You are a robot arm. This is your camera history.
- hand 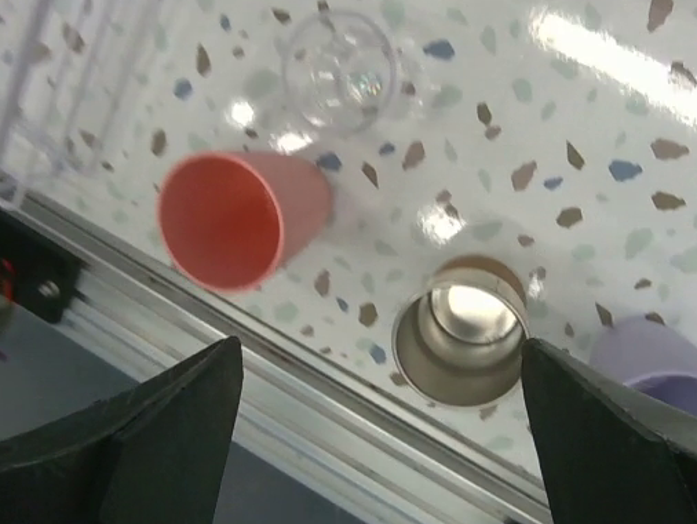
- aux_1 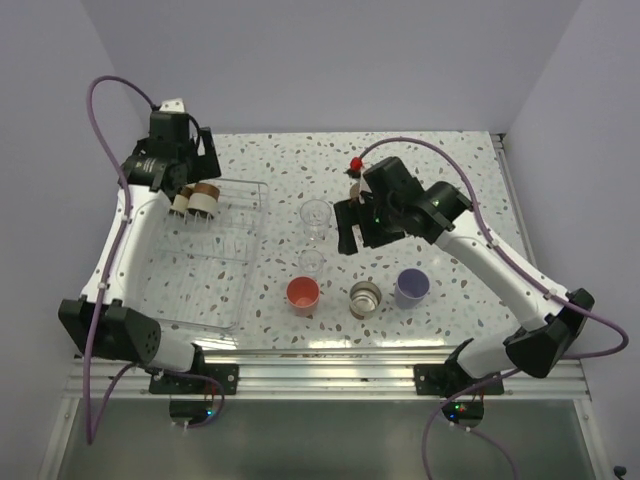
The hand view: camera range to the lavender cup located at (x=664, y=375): 24.1 centimeters
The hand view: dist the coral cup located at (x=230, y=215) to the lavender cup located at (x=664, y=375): 26.6 centimeters
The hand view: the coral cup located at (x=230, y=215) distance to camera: 35.9 centimeters
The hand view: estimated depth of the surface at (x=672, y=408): 8.6 centimeters
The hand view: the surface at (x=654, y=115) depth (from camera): 30.7 centimeters
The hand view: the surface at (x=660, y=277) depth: 32.8 centimeters
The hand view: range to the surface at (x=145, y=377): 48.1 centimeters
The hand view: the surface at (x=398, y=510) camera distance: 43.4 centimeters
